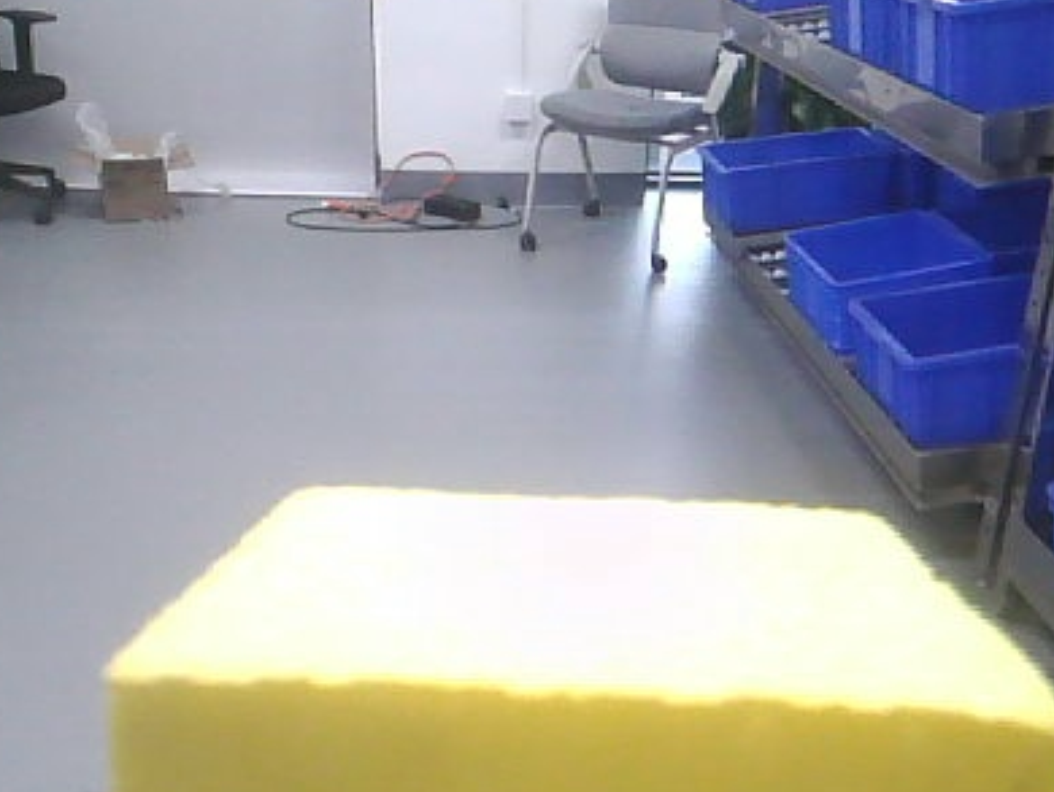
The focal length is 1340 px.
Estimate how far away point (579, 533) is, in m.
0.094
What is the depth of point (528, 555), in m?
0.089
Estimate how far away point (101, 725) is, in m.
1.790
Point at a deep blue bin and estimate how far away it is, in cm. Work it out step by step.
Position in the image: (795, 179)
Endpoints: (704, 190), (895, 169)
Apparent span = sqrt((895 - 704)^2 + (190 - 169)^2) = 192 px
Physical span: about 48.5 cm
Depth = focal length * physical span / apparent span = 1340 * 48.5 / 192 = 338.5 cm
